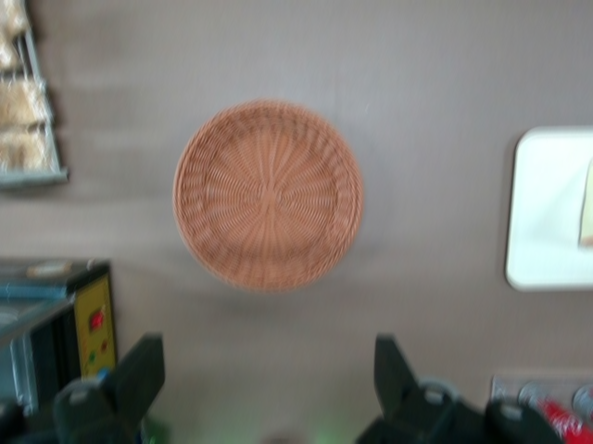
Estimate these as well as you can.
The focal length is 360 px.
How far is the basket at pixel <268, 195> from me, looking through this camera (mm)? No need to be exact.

about 592 mm

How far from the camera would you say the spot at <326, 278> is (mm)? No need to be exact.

about 627 mm

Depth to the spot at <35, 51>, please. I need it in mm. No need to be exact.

about 567 mm

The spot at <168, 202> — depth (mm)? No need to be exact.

about 607 mm

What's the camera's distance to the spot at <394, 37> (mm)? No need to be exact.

about 559 mm

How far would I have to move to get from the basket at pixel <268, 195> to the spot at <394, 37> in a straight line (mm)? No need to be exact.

about 318 mm

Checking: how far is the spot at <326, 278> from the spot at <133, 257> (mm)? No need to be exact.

about 338 mm

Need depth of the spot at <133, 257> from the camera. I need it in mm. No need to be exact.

about 623 mm

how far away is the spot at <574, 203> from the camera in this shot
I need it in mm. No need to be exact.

about 600 mm

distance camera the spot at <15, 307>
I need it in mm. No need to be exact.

about 486 mm

